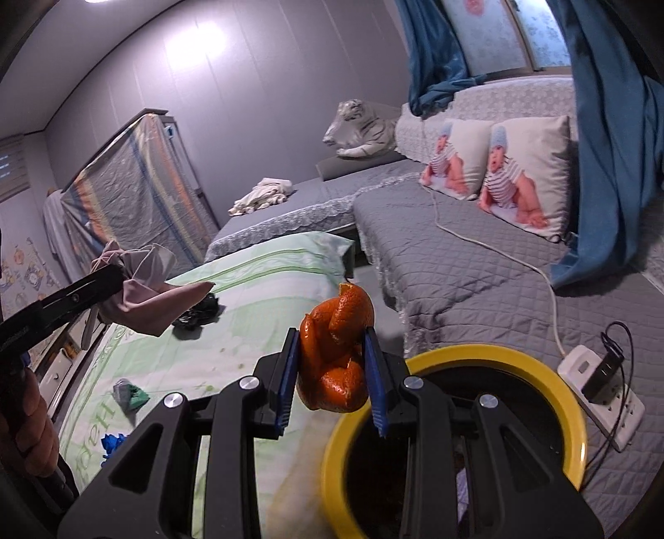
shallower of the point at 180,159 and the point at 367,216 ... the point at 367,216
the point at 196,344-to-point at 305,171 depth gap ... 1.802m
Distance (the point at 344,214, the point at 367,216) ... 0.365m
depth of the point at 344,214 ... 1.400m
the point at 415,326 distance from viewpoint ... 0.584m
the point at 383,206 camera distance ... 1.049m
